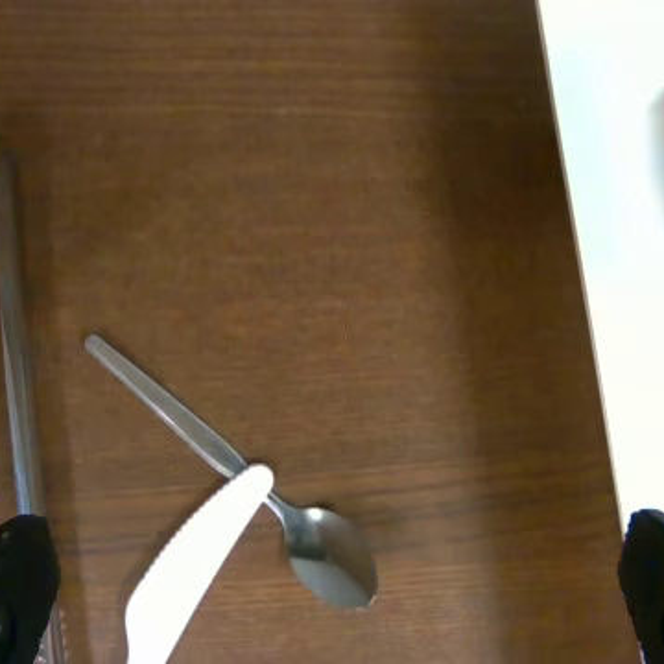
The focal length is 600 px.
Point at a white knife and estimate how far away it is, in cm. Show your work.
Position in the image: (176, 583)
Endpoints: (166, 545), (214, 575)
Apparent size = √((214 - 166)² + (575 - 545)²) = 57 px
Real size ≈ 2.1 cm
Distance from the camera = focal length · real size / apparent size = 600 · 2.1 / 57 = 22.1 cm
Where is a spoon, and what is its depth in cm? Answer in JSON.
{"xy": [331, 556], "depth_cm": 21.2}
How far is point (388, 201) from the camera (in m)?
0.238
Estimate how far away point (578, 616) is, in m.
0.227
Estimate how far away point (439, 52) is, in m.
0.246
